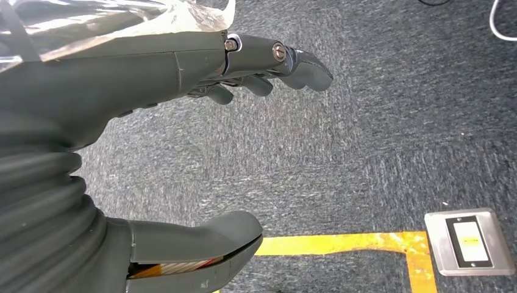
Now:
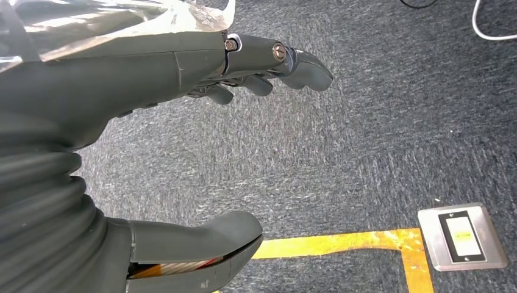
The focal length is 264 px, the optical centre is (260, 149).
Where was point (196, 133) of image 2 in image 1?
[201, 127]
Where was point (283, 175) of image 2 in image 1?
[288, 172]
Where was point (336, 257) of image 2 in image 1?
[339, 257]
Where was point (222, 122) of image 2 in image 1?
[228, 116]
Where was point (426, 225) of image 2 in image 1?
[432, 229]
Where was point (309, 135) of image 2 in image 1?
[316, 132]
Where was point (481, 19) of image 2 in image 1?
[499, 18]
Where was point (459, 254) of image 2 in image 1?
[465, 259]
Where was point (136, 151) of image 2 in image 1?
[141, 143]
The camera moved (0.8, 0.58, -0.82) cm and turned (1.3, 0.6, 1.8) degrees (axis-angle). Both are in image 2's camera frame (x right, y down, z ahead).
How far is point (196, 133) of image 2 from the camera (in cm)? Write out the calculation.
Same point in image 1: (201, 127)
Lens distortion: small
Corrected for the turn = (201, 127) rotated by (-1.3, -0.6, -1.8) degrees = (198, 135)
Shift in x = 198 - 196 = 2 px, too small to triangulate
Depth ≈ 91.4 cm
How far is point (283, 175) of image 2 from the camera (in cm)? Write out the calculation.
Same point in image 1: (288, 172)
Lens distortion: small
Corrected for the turn = (288, 172) rotated by (-1.3, -0.6, -1.8) degrees = (286, 177)
Shift in x = 286 - 283 = 3 px, too small to triangulate
Depth ≈ 72.6 cm
